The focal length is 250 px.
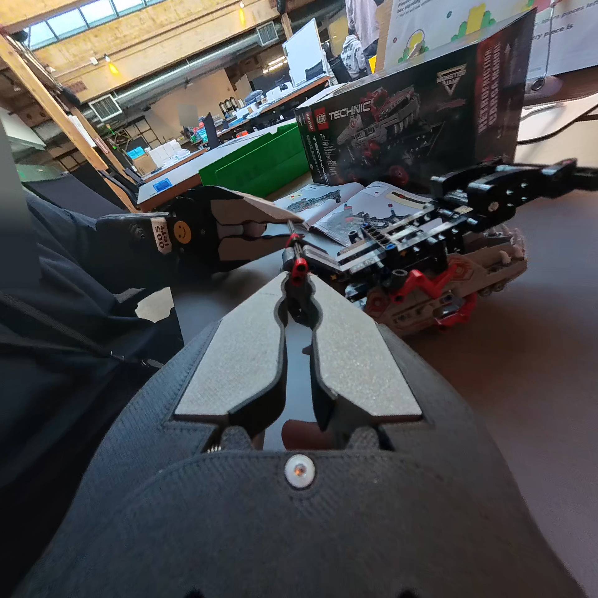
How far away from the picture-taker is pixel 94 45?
15.870 ft

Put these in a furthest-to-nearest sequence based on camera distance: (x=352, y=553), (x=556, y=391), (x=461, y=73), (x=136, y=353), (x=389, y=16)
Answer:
(x=389, y=16) → (x=136, y=353) → (x=461, y=73) → (x=556, y=391) → (x=352, y=553)

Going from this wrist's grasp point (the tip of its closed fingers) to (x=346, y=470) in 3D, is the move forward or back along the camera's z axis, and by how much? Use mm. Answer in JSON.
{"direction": "back", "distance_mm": 103}

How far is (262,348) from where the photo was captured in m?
0.084

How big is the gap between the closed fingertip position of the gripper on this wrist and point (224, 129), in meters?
5.330

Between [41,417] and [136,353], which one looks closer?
[41,417]

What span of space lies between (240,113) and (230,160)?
4.329 meters

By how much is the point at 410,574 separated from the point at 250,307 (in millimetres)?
84

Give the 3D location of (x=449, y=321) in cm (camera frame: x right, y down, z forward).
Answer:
(10.0, 1.5, 16.7)

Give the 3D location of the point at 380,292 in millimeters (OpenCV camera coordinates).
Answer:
(49, -4, 152)

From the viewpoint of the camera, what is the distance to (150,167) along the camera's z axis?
13.693 ft

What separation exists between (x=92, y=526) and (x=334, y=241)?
33.5cm

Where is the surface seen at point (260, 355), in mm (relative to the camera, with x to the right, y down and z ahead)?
(-12, 18, 82)

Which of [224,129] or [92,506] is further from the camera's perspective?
[224,129]

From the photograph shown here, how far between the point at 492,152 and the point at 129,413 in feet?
1.308

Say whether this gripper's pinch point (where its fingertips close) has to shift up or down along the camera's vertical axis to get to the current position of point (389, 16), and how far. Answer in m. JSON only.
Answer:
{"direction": "up", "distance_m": 0.446}

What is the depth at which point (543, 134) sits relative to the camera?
339mm

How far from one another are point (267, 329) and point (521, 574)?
0.077 m

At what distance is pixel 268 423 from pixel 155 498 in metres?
0.035

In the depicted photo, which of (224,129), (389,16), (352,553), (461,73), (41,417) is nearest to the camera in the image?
(352,553)

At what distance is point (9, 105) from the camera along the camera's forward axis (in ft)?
15.406

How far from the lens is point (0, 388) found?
20.0 centimetres

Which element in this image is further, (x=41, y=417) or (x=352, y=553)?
(x=41, y=417)

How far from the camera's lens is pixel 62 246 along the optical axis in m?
0.345

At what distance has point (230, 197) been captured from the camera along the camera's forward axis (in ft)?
0.830

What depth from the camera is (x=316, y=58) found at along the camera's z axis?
10.706 feet

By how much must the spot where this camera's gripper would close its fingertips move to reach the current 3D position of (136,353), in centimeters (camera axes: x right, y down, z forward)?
(-20.1, 8.1, 15.8)
